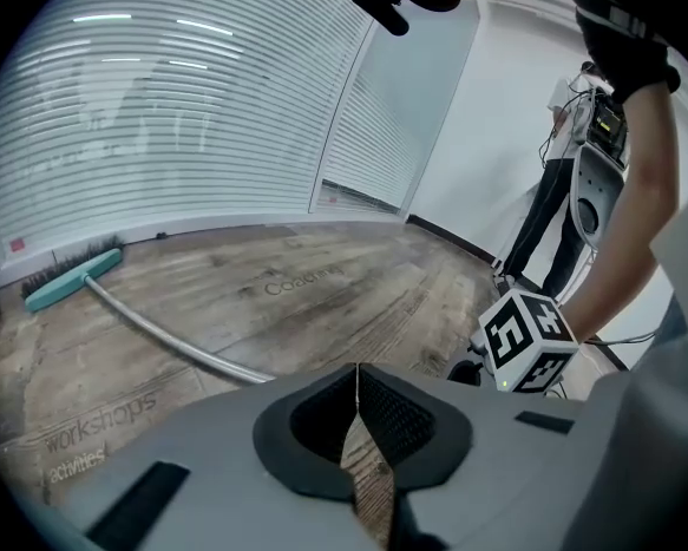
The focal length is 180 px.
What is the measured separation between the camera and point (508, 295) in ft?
0.478

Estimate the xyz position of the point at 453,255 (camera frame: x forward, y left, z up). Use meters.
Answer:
(1.073, -0.740, 0.139)

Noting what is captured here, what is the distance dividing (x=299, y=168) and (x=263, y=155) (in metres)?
0.148

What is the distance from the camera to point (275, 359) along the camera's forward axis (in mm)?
219

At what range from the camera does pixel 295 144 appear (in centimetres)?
54.4

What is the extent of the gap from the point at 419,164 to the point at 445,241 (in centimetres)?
70.9

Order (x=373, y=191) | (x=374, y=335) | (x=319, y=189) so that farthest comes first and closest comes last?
1. (x=373, y=191)
2. (x=319, y=189)
3. (x=374, y=335)

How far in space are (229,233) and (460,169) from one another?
1.812 m

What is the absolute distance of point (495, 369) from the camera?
0.433 ft

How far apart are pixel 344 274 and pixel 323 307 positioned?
0.484 feet

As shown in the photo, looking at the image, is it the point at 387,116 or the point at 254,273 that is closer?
the point at 254,273

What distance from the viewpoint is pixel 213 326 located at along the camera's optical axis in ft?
0.748

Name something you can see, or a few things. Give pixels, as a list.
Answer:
- handle [168,340]

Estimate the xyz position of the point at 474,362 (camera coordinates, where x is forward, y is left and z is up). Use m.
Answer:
(0.189, -0.175, -0.118)

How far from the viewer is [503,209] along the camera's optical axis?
1170 mm

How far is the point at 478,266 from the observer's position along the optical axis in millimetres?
1090

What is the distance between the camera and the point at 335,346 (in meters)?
0.266

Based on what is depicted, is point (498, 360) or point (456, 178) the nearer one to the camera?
point (498, 360)
